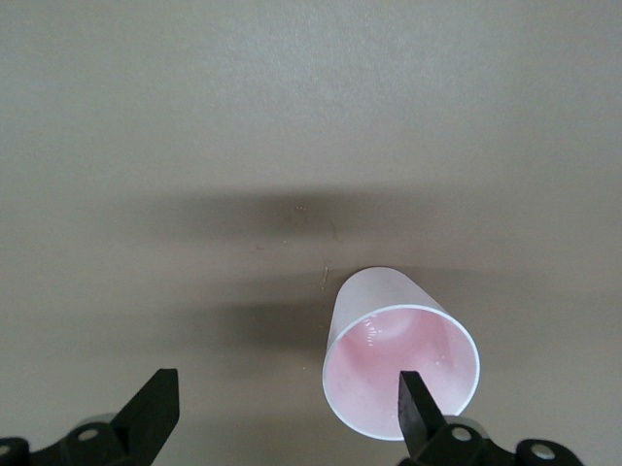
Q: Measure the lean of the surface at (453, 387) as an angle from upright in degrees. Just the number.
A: 6
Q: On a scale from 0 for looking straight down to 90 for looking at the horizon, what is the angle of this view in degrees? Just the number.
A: 15
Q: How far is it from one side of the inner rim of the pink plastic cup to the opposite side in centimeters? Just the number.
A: 7.4
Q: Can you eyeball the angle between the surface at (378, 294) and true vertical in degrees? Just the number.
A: 6
